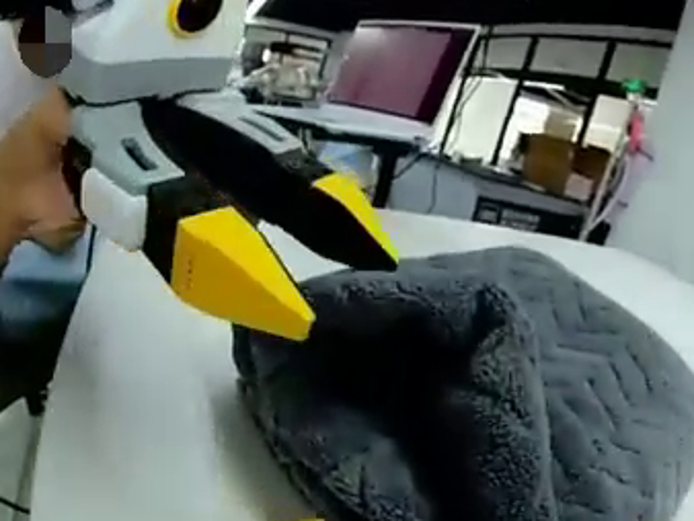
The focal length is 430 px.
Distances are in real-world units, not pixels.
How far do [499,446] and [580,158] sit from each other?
3223 millimetres

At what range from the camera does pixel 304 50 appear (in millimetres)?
5985

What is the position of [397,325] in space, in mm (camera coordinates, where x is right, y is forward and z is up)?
(15, 131, -20)

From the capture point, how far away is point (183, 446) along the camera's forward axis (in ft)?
0.552

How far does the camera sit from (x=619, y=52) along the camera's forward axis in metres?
2.993

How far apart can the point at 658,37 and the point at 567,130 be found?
1.249 m

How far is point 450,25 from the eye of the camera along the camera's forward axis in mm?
759

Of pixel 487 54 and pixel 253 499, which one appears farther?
pixel 487 54

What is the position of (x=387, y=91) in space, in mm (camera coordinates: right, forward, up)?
(64, 850, 350)

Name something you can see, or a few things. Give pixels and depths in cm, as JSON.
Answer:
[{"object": "towel", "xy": [502, 407], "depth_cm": 10.0}]

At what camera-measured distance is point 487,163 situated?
14.046 ft

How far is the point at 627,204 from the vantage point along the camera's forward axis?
2.298 metres

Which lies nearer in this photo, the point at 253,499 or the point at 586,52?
the point at 253,499

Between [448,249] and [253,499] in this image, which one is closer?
[253,499]

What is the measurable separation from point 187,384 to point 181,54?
0.510 ft

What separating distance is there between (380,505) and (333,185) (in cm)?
12.1

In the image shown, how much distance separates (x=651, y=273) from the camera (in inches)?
30.99

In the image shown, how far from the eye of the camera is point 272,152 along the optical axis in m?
0.182
